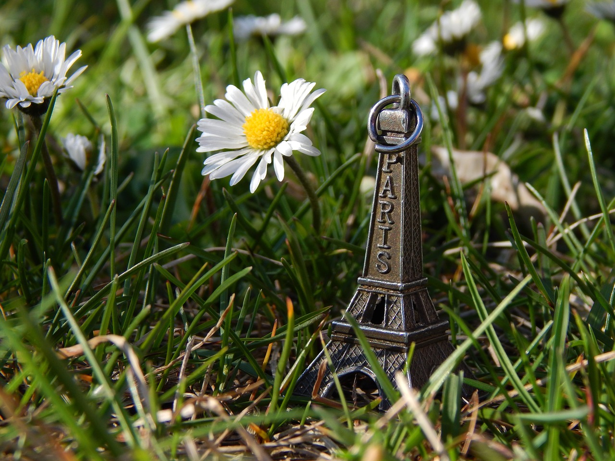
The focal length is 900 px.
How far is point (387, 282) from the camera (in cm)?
15.5
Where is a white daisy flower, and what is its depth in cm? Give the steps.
Location: (256, 129)
Opposite edges: (203, 162), (324, 91)
Size in pixels = √((324 - 203)² + (162 - 91)²) = 140 px
True size ≈ 2.5 cm
Distance from the camera = focal length × true size / size in pixels = 900 × 2.5 / 140 = 16.1 cm
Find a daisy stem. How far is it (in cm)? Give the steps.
Location: (49, 173)
Opposite edges: (35, 115), (60, 224)
Size in pixels = √((60 - 35)² + (224 - 115)²) = 112 px
True size ≈ 2.2 cm
Distance from the camera = focal length × true size / size in pixels = 900 × 2.2 / 112 = 17.7 cm
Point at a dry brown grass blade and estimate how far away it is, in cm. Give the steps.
Location: (472, 422)
Opposite edges: (464, 455), (477, 391)
Size in pixels = √((477 - 464)² + (455 - 391)²) = 65 px
True size ≈ 1.0 cm
Distance from the camera = focal length × true size / size in pixels = 900 × 1.0 / 65 = 13.8 cm
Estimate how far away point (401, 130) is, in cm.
15.2
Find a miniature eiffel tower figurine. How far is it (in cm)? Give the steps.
Location: (391, 263)
Opposite edges: (381, 408), (406, 79)
Size in pixels = √((406 - 381)² + (408 - 79)²) = 330 px
True size ≈ 5.6 cm
Distance from the camera = focal length × true size / size in pixels = 900 × 5.6 / 330 = 15.3 cm
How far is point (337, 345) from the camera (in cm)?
15.8
